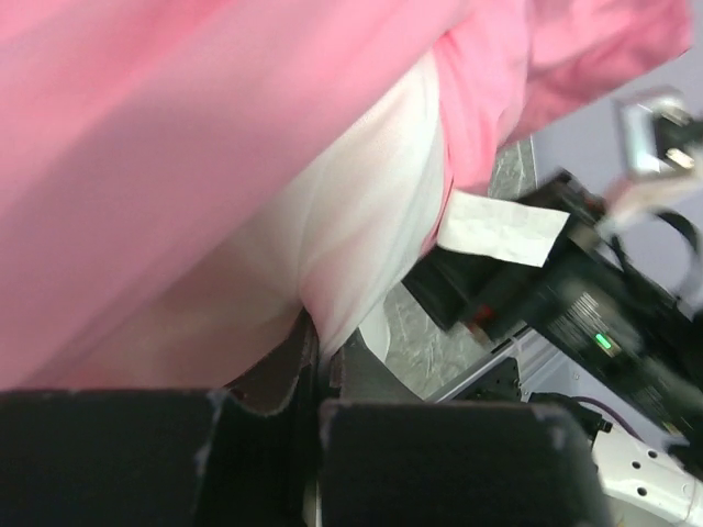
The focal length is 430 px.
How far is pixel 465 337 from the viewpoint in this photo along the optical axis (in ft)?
1.753

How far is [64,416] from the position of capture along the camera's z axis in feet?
0.107

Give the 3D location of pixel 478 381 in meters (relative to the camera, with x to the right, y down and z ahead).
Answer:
(0.164, 0.147, 0.547)

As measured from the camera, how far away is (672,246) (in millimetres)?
573

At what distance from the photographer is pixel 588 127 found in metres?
0.608

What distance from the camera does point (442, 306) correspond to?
0.252m

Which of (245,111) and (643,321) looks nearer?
(245,111)

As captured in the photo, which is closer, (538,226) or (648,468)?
(538,226)

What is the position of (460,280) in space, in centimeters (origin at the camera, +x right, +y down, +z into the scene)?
(6.3, 0.8, 24.4)

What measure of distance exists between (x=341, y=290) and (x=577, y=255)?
15.1 centimetres

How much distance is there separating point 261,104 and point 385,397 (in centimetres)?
9.4

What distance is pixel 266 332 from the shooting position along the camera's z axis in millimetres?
140

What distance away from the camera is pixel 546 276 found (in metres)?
0.223

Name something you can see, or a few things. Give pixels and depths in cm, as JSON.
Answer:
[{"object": "small white tag", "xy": [499, 228], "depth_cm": 20.6}]

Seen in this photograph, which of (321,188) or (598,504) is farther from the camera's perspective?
(321,188)

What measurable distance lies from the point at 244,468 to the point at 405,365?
0.441 m

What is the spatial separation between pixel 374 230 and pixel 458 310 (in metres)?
0.132

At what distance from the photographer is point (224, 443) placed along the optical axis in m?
0.039
